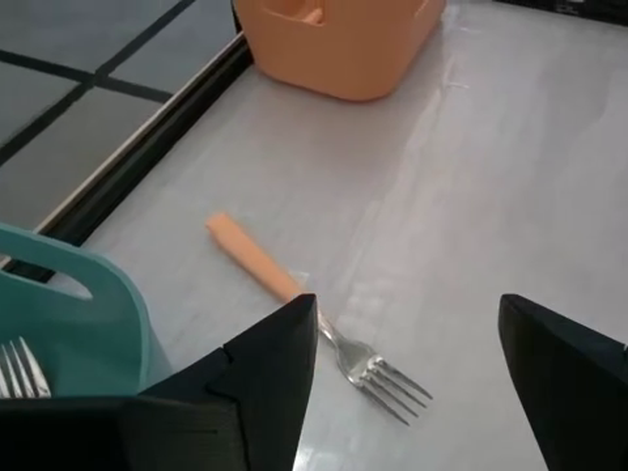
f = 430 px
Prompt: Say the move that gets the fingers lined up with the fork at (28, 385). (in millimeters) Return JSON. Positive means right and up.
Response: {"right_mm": -218, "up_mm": -114}

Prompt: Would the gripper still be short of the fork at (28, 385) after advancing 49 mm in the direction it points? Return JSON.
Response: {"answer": true}

